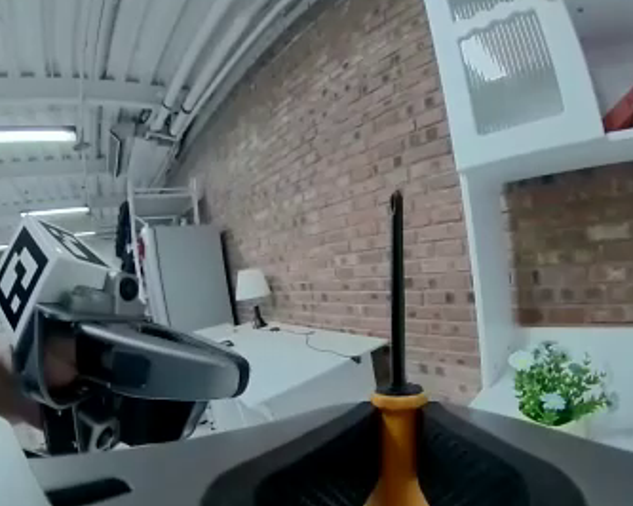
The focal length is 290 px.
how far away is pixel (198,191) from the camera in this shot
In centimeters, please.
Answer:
289.9 cm.
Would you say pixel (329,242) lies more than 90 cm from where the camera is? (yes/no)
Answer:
Yes.
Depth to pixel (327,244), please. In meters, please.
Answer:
1.423 m.
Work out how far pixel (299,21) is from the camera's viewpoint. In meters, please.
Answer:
1.504 m.
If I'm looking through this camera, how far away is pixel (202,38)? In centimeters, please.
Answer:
157.0 cm.
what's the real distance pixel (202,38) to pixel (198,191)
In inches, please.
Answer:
60.9 in.
